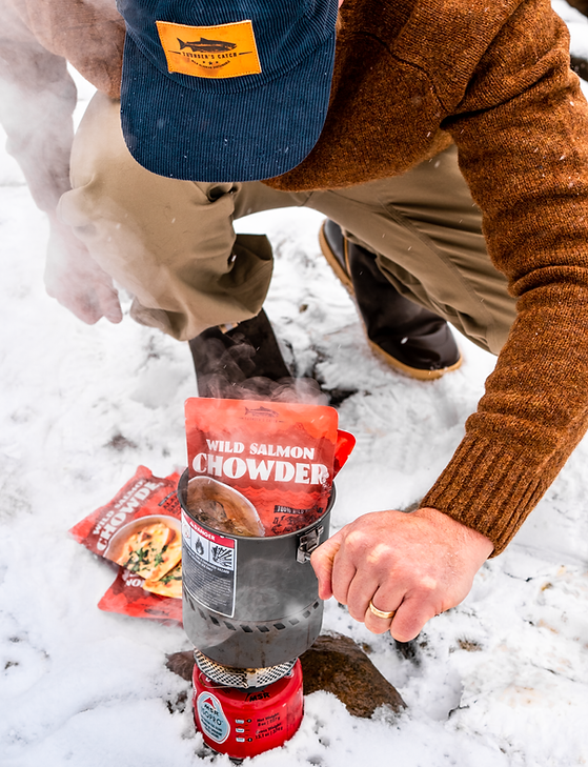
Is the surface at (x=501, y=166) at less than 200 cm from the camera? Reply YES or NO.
YES
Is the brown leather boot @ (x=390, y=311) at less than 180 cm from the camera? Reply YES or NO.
YES
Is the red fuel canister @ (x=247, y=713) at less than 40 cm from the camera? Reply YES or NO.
NO
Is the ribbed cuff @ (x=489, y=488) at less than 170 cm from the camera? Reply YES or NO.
YES
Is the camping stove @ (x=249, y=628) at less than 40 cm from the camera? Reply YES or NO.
NO
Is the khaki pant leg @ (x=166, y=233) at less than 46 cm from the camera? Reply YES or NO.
NO
